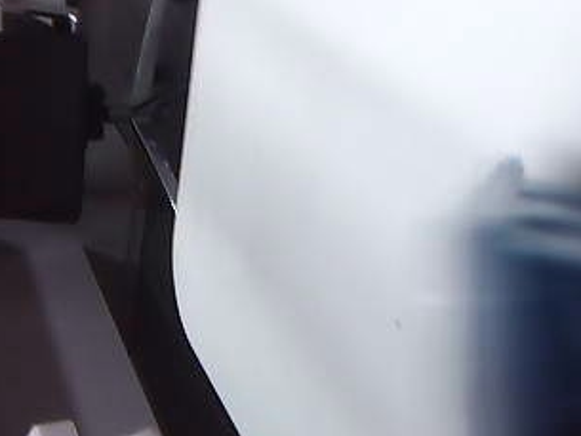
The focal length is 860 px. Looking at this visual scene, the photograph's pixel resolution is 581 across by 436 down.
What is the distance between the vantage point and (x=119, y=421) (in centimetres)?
210.7

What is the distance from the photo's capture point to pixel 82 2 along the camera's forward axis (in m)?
3.284

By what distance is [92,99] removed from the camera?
82.83 inches

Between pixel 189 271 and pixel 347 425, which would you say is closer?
pixel 347 425

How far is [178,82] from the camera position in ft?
7.576

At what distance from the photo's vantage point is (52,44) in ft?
6.404

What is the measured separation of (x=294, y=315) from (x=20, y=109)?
5.639 feet

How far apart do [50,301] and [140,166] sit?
0.496m

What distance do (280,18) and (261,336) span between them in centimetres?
14.7

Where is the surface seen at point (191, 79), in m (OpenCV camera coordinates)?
(-0.055, -0.077, 0.480)

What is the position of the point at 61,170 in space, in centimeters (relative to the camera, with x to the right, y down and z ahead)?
(-53.4, -11.3, 206.1)

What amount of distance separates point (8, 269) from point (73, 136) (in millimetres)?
616

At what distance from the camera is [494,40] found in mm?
249

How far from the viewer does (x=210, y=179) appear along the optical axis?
46.2 centimetres

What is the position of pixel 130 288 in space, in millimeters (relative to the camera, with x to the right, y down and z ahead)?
(-502, 218, 2799)

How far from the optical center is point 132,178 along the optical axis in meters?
2.678

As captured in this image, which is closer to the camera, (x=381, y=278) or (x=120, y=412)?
(x=381, y=278)

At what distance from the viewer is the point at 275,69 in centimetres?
38.1

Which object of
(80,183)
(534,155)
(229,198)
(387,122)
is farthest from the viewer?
(80,183)

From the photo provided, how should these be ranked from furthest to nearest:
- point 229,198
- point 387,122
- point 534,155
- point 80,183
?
point 80,183, point 229,198, point 387,122, point 534,155

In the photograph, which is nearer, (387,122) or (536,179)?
(536,179)

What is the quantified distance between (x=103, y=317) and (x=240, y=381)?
2.029 metres

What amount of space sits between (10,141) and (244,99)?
5.516ft
